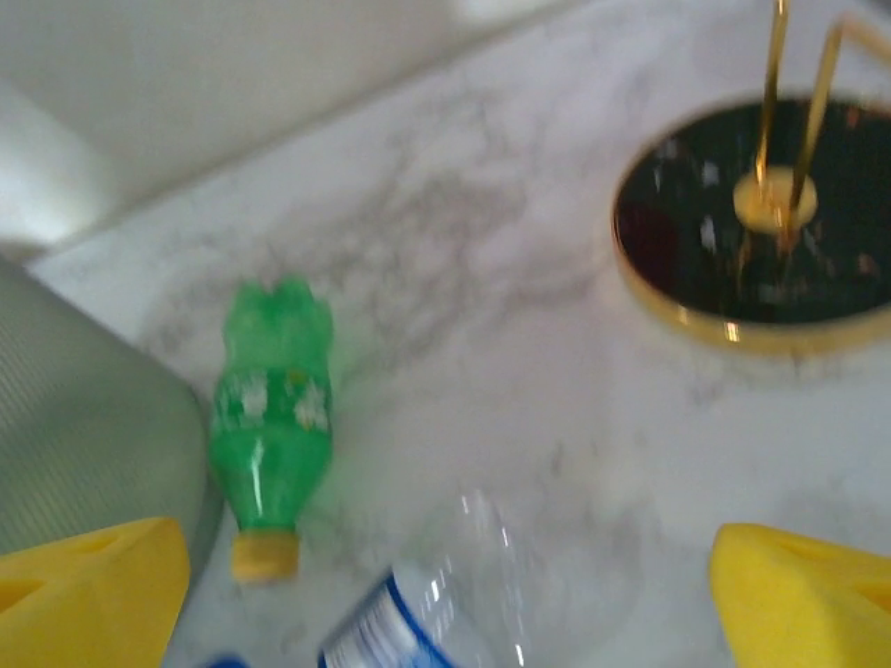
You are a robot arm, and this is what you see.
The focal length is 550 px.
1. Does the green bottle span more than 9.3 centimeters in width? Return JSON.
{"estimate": false}
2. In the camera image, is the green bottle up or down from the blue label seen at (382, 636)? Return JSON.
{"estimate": "up"}
